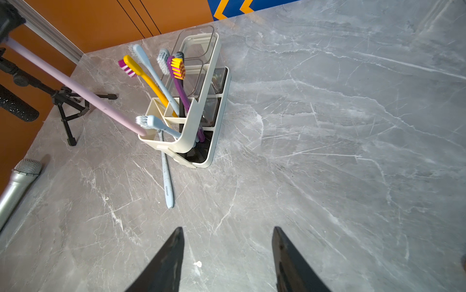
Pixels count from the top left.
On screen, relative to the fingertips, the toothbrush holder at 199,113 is higher.
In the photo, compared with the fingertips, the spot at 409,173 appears higher.
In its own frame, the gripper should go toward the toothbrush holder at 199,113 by 4.7 centimetres to the left and 1.1 centimetres up.
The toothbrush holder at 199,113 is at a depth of 25.8 centimetres.
